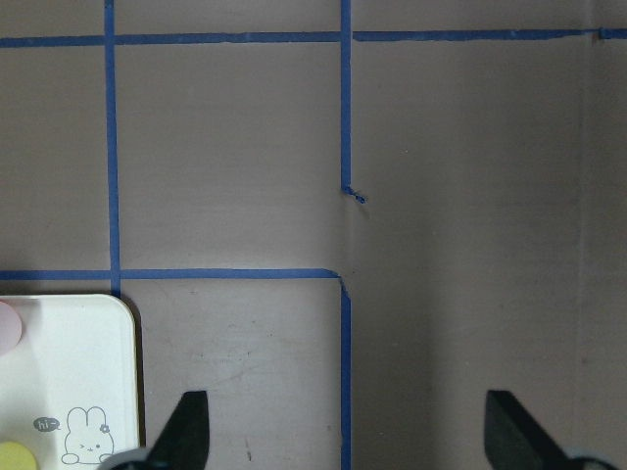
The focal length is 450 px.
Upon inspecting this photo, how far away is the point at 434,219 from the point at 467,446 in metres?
0.241

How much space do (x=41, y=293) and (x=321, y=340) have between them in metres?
0.298

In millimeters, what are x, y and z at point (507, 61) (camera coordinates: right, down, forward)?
(193, -177, 456)

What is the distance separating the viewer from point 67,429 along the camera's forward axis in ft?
1.577

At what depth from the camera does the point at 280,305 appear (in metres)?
0.472

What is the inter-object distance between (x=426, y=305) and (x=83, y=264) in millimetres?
359

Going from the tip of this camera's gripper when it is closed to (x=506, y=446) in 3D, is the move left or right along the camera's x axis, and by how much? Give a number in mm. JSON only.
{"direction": "right", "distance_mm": 42}

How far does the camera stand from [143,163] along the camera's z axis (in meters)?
0.468

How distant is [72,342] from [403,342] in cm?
34.6

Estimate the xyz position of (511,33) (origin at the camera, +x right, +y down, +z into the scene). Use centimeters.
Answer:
(19.6, -20.4, 45.5)

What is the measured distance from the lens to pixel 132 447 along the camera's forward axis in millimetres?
478

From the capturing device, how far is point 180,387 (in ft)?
1.569

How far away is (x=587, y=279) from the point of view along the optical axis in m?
0.465

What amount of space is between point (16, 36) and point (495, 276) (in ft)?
1.806

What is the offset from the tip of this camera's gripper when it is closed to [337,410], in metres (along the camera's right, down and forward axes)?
(0.010, 0.125, 0.316)

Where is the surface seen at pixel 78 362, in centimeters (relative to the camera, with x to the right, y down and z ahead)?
(-24.9, 13.2, 47.7)

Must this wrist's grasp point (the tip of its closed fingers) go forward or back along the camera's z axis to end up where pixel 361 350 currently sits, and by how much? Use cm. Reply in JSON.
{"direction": "forward", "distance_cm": 31.2}

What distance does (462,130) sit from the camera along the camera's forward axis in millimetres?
460

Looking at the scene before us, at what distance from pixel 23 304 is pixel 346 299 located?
33.8 centimetres

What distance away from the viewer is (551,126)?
1.503 ft

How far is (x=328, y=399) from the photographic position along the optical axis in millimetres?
476

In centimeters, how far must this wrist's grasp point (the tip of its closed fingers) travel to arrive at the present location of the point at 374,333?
31.8
